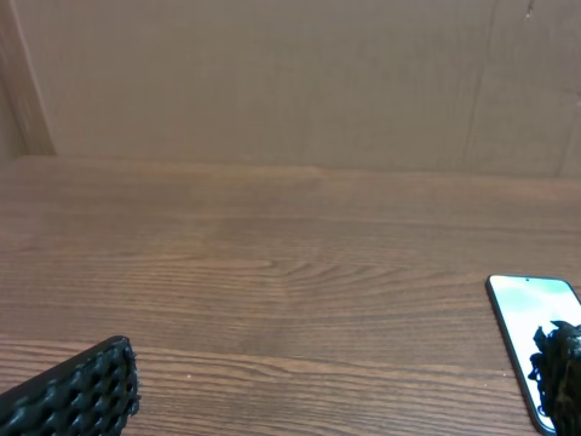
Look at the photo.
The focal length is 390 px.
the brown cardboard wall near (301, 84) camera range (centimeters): 56.7
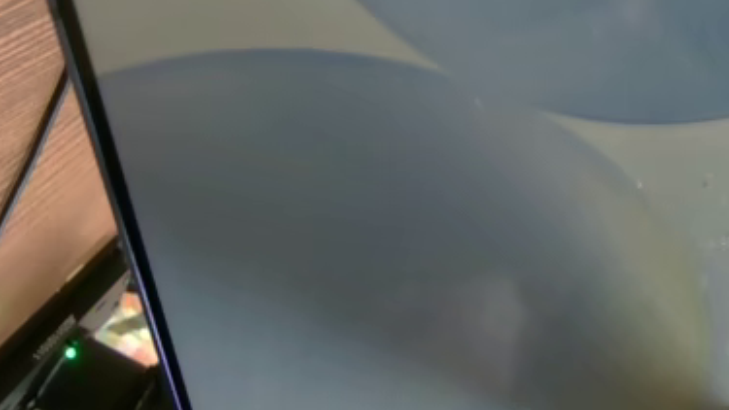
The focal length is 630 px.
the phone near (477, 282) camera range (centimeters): 7.6
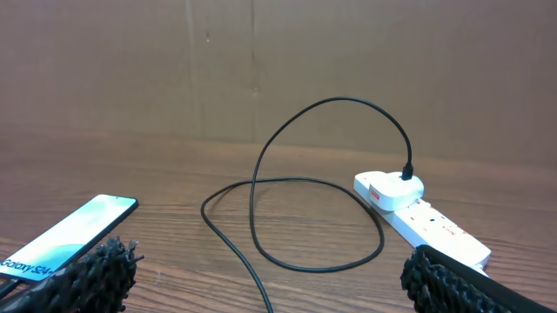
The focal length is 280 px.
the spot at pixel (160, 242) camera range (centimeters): 36.2
